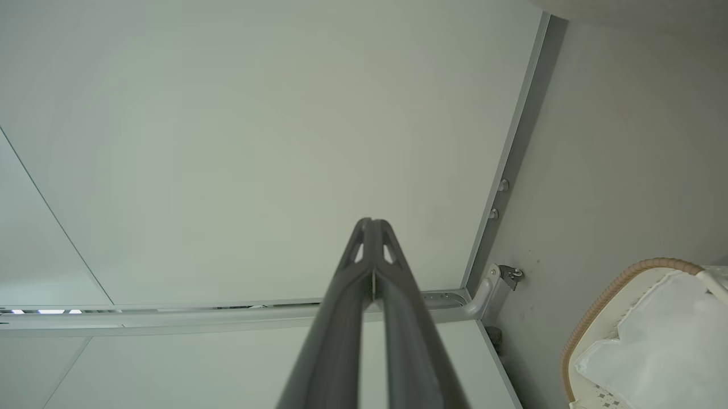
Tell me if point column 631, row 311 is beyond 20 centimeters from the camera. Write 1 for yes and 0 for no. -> 1
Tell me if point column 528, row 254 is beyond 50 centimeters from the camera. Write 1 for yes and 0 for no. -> 1
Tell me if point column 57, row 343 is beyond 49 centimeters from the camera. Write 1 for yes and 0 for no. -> 1
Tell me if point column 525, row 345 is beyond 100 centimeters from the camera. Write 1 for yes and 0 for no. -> 0
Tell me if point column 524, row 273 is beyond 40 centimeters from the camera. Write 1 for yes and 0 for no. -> 1
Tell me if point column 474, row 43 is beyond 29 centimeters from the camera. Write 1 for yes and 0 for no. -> 1
